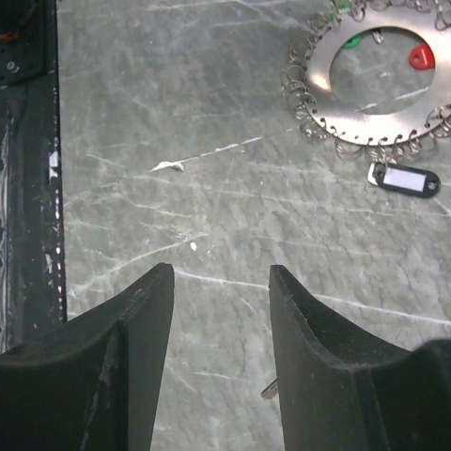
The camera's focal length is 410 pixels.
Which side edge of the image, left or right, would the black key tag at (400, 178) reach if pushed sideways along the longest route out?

left

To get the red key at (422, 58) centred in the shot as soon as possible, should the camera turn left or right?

right

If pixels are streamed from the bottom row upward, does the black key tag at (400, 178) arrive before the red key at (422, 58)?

yes

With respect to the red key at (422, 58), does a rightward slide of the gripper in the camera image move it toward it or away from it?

toward it

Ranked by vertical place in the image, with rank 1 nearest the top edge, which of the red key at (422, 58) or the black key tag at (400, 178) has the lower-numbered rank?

the red key

